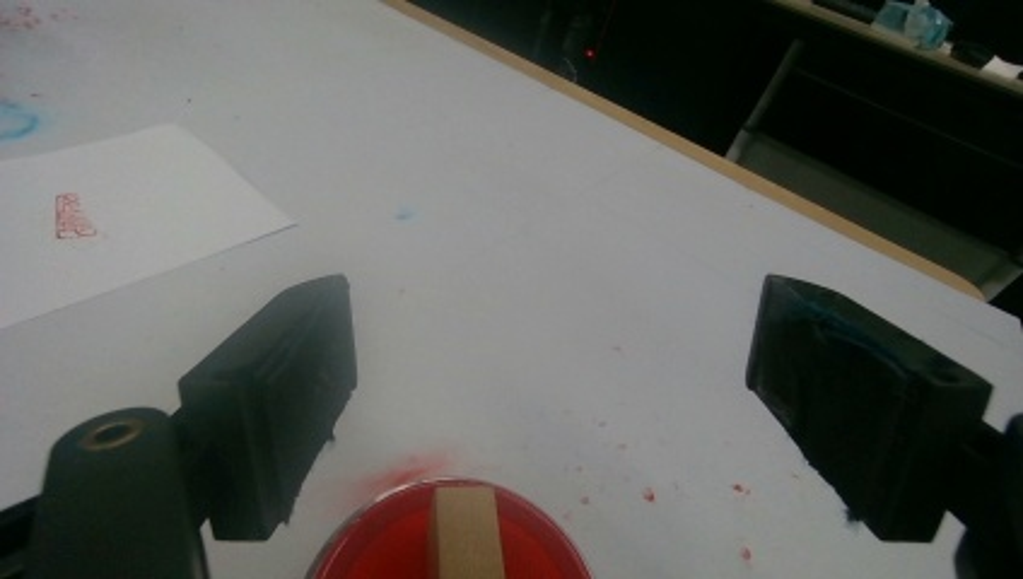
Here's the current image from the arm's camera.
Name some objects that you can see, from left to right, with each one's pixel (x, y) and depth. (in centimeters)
1. white paper sheet: [80, 223], 21.7 cm
2. red ink pad: [387, 536], 14.2 cm
3. wooden block: [464, 529], 12.5 cm

